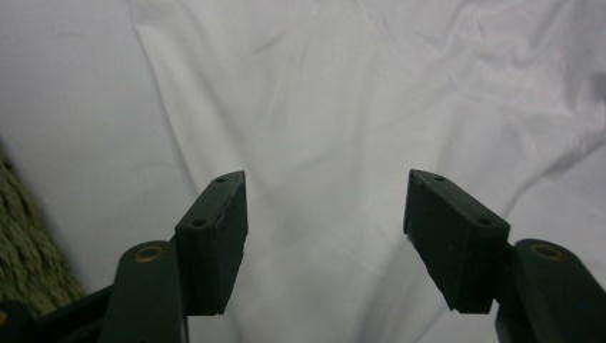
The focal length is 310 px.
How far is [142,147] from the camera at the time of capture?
164 millimetres

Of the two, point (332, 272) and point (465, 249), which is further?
point (332, 272)

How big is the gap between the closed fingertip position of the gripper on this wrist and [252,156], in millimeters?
68

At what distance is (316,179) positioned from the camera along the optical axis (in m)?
0.168

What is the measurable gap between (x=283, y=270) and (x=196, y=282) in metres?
0.087

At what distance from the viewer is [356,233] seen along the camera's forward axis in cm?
16.1

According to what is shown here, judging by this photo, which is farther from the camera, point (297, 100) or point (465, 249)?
point (297, 100)

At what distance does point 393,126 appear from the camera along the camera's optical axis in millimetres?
181

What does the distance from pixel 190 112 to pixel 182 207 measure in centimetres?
5.4

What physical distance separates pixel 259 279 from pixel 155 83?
0.402 feet

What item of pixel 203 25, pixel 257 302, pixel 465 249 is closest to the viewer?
pixel 465 249

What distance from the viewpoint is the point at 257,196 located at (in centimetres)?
16.2

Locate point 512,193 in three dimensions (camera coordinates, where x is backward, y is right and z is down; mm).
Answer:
(-176, 120, 12)

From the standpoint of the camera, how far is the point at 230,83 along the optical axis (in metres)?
0.180

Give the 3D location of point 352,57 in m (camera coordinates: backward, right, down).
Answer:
(-0.193, 0.031, -0.071)

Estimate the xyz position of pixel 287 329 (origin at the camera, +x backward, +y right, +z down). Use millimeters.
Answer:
(-144, -7, 74)

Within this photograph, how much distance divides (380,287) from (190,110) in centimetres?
13.8

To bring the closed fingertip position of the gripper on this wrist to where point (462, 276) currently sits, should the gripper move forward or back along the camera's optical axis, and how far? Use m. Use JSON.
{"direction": "back", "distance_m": 0.043}

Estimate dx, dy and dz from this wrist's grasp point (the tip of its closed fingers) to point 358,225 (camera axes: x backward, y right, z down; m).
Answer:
(-0.049, 0.019, 0.020)

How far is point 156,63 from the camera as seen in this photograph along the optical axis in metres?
0.179

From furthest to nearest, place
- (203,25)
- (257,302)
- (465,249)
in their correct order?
(203,25), (257,302), (465,249)

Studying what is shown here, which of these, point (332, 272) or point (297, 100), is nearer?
point (332, 272)

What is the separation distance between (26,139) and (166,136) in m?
0.070

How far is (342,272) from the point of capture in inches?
6.08

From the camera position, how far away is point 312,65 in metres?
0.188

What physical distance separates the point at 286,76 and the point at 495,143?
13.1cm

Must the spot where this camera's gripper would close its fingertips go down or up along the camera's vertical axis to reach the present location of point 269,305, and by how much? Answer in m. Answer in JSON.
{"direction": "down", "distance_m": 0.056}
